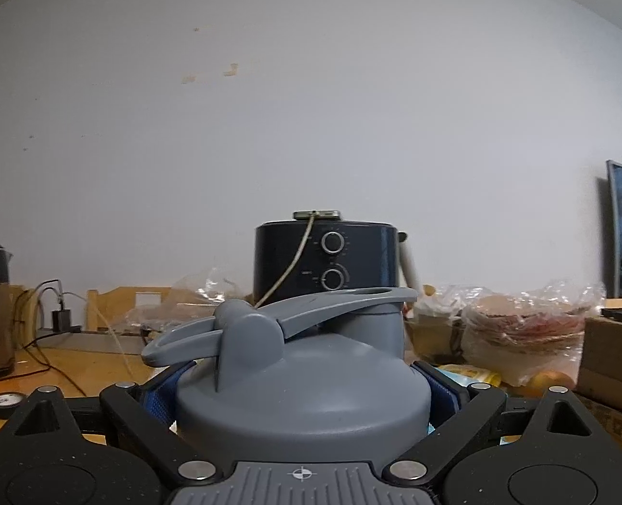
What distance separates the spot at (341, 94) from the camera, in cm?
=> Approx. 105.7 cm
What distance separates the spot at (514, 227) from the camera, in cm?
=> Approx. 107.4 cm
What distance separates the spot at (270, 180) from the camera, in cm?
=> Approx. 103.4 cm
What distance separates the spot at (156, 5) from the camera, in cm?
=> Approx. 104.0 cm
What distance separates the spot at (5, 177) from the camera, in cm?
=> Approx. 97.4 cm
What distance separates the spot at (430, 137) from the camera, in cm?
=> Approx. 106.7 cm
Determine whether the spot at (413, 245) is located at a distance greater than 52 cm from the camera. Write 1 for yes and 0 for no.
=> 1
Could you tell me how far apart the spot at (514, 227) and the spot at (341, 94) really are, in cm?
=> Approx. 71.8 cm
